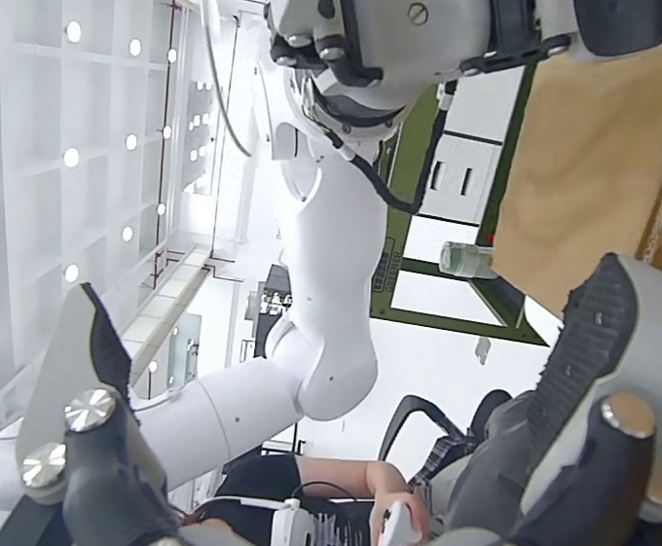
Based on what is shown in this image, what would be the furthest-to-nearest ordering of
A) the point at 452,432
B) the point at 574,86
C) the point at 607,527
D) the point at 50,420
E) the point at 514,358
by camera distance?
the point at 514,358
the point at 452,432
the point at 574,86
the point at 50,420
the point at 607,527

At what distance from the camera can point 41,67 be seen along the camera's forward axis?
5138 mm

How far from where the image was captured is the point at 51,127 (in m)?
5.428

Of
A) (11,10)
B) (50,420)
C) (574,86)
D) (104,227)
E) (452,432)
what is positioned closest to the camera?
(50,420)

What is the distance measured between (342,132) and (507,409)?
59.9cm

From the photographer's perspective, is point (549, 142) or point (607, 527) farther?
point (549, 142)

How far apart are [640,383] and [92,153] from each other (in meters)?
6.974

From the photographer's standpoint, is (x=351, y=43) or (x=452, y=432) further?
(x=452, y=432)

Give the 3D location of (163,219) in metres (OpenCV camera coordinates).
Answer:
(-2.692, -0.846, 7.370)

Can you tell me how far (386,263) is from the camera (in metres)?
0.847

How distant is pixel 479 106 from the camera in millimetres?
1704

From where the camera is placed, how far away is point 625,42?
0.497 ft

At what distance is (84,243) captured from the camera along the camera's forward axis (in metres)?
6.196

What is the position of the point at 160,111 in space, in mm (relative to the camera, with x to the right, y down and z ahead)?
(-2677, -2485, 7113)

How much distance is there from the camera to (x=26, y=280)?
541.7 cm

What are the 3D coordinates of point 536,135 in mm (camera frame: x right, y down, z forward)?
(140, -95, 308)

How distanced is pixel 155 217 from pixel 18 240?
2.297 meters

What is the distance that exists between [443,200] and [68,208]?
18.333ft

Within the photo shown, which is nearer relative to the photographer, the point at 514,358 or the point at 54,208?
the point at 514,358

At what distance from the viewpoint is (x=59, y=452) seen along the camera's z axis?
0.267ft

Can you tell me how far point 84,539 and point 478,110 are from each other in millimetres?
1865

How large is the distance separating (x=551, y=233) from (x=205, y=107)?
24.257 feet

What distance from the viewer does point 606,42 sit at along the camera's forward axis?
0.155m
